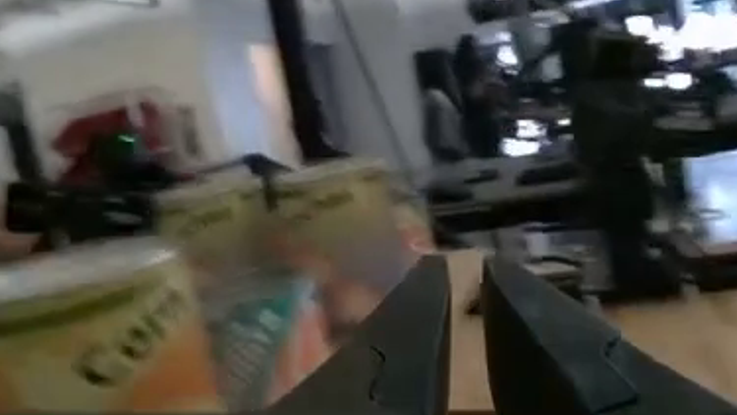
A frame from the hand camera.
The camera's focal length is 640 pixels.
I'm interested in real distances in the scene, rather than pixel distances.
(1) What's the as-the-crow-flies distance from pixel <258, 288> to pixel <574, 40>?
Solution: 44.8 centimeters.
(2) Which would the camera see as farther away: pixel <425, 91> or pixel <258, 288>?
Solution: Pixel <425, 91>.
(3) What margin of depth does pixel <431, 148> have over pixel <574, 40>?
Solution: 465.0 centimeters.
